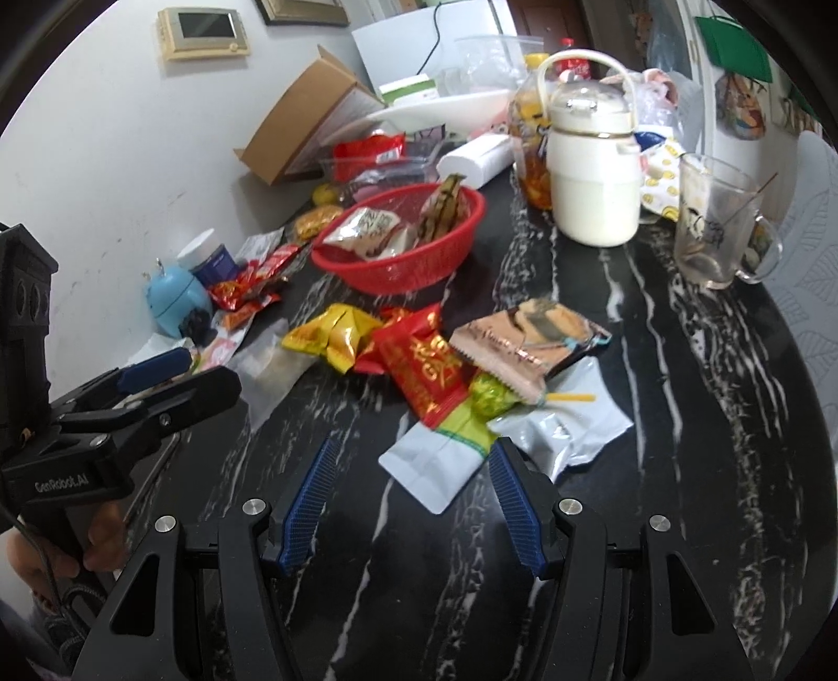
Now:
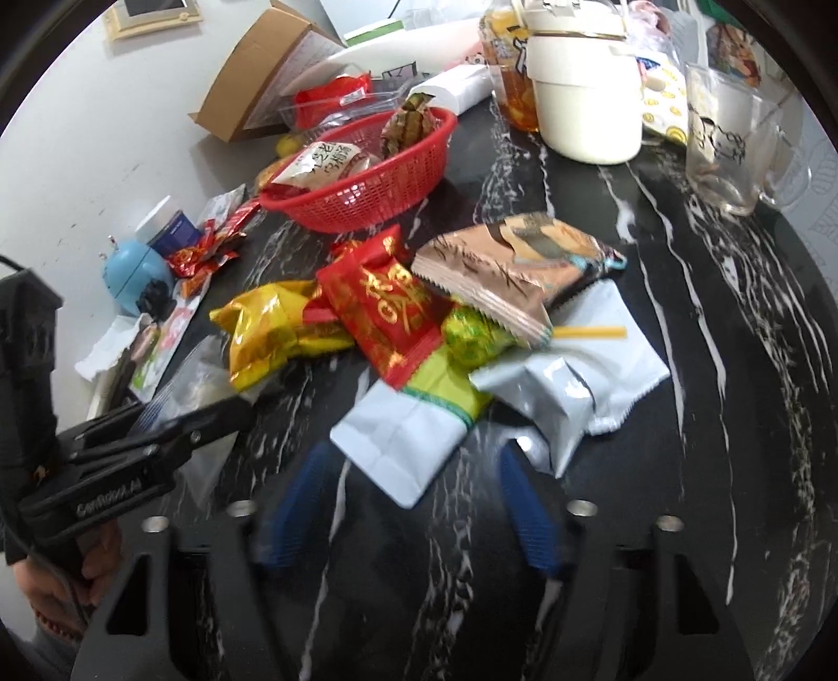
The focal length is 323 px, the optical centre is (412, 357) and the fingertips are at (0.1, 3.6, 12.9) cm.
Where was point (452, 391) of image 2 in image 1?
[473, 433]
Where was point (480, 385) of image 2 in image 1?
[494, 429]
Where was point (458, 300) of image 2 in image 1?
[481, 367]
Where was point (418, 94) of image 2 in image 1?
[452, 175]
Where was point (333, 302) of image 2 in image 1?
[385, 359]
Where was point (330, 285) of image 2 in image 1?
[384, 345]
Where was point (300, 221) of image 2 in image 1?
[348, 281]
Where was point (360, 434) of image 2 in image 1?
[402, 461]
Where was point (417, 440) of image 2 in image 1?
[446, 467]
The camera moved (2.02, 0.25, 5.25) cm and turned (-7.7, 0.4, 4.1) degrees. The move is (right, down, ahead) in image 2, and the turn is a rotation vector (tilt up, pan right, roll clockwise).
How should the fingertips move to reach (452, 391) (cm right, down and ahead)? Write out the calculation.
Match in image 1: (473, 433)
Lens distortion: too large to triangulate
Depth: about 13.7 cm
Right of the camera = (x - centre x) * depth / focal length = (452 - 412) * 13.7 / 323 = 1.7 cm
Down from the camera = (y - centre y) * depth / focal length = (391 - 357) * 13.7 / 323 = 1.4 cm
Offset = (right, down, depth) - fingertips = (1.7, 1.4, 13.7) - (0.1, 3.6, 12.9) = (1.6, -2.2, 0.8) cm
Between the fingers? no
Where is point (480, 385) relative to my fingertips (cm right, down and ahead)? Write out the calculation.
Match in image 1: (494, 429)
Lens distortion: too large to triangulate
Depth: about 12.2 cm
Right of the camera = (x - centre x) * depth / focal length = (480 - 412) * 12.2 / 323 = 2.6 cm
Down from the camera = (y - centre y) * depth / focal length = (385 - 357) * 12.2 / 323 = 1.1 cm
Offset = (right, down, depth) - fingertips = (2.6, 1.1, 12.2) - (0.1, 3.6, 12.9) = (2.5, -2.5, -0.7) cm
Between the fingers? no
